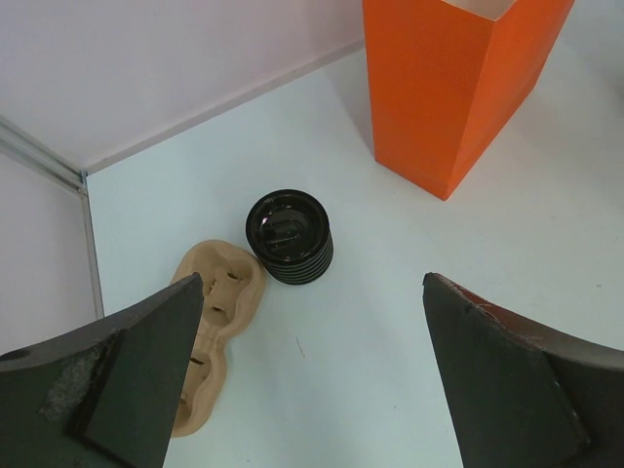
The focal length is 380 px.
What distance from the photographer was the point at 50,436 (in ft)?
0.217

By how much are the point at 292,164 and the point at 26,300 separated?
14.82 inches

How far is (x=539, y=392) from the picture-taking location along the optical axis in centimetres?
7.2

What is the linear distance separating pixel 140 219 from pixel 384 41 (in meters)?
0.422

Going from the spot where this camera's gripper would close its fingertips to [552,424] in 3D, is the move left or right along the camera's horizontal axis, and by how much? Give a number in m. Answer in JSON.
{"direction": "right", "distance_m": 0.045}

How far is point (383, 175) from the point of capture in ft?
1.661

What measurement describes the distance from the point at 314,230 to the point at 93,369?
13.78 inches

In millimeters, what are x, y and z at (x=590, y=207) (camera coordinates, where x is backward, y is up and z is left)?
(-440, 35, -321)

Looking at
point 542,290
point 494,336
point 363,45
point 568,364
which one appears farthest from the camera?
point 363,45

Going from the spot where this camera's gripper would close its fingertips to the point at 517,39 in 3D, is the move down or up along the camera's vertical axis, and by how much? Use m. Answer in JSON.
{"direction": "up", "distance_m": 0.174}

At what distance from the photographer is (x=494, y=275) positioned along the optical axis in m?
0.435

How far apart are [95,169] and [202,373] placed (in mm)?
408

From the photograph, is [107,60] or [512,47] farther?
[107,60]

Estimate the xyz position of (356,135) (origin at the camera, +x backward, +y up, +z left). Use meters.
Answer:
(-0.537, 0.144, -0.058)

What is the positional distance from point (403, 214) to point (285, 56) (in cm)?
31.5

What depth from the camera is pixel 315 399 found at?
1.397 ft

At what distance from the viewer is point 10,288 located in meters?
0.446

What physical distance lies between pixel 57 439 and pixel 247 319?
0.359 m

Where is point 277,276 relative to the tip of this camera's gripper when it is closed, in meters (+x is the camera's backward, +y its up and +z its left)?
(-0.298, -0.028, 0.043)

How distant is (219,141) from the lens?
1.908 feet

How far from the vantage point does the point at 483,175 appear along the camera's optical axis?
480mm

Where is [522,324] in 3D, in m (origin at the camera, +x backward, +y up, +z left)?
(-0.092, -0.021, -0.051)

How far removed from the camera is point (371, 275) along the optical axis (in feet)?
1.519

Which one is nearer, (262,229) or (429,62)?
(429,62)

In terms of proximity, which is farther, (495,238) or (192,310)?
(495,238)

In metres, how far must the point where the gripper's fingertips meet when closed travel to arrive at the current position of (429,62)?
0.239

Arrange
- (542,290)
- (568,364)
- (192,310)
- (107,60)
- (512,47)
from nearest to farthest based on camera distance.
1. (568,364)
2. (192,310)
3. (512,47)
4. (542,290)
5. (107,60)
